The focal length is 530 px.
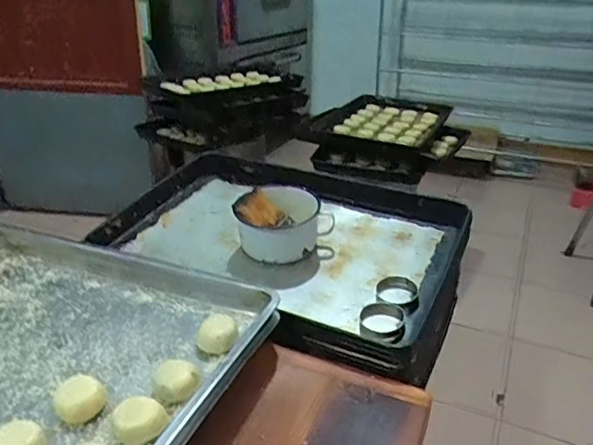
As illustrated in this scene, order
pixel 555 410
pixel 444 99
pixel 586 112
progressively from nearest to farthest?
pixel 555 410 → pixel 586 112 → pixel 444 99

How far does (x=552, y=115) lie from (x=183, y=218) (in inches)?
78.48

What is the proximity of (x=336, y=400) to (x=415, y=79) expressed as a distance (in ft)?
6.812

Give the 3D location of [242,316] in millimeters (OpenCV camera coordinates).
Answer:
(-74, 131, 740)

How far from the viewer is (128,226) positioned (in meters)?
1.003

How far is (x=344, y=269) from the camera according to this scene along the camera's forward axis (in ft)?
2.965

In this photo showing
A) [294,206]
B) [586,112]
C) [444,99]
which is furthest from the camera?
[444,99]

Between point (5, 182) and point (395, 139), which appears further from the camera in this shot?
point (5, 182)

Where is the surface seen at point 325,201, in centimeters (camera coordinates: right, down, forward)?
(5.7, -4.1, 103.2)

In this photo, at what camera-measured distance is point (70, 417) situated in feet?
1.906

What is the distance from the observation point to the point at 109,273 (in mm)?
828

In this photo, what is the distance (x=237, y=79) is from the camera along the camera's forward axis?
2124 mm

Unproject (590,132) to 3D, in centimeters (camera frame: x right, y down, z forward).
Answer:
(132.8, -40.7, 240.7)

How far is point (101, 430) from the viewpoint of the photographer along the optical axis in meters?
0.569

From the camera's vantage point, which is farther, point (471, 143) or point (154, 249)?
point (471, 143)

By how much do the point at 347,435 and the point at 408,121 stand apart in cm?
133.7

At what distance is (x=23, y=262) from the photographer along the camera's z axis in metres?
0.862

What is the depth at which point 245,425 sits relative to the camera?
62.0 centimetres

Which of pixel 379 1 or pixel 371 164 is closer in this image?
pixel 371 164

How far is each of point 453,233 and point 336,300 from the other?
0.884 ft

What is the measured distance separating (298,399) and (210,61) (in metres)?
2.195

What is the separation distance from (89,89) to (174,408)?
1884 mm

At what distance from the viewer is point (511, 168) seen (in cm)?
254.0
